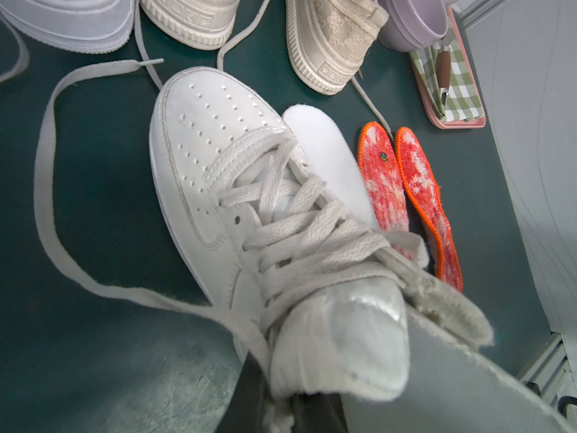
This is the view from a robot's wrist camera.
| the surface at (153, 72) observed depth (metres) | 0.173 |
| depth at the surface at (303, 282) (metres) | 0.089 |
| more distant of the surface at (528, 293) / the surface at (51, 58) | surface at (528, 293) |
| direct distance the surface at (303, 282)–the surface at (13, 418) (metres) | 0.160 |
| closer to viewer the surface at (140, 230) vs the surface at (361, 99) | surface at (140, 230) |
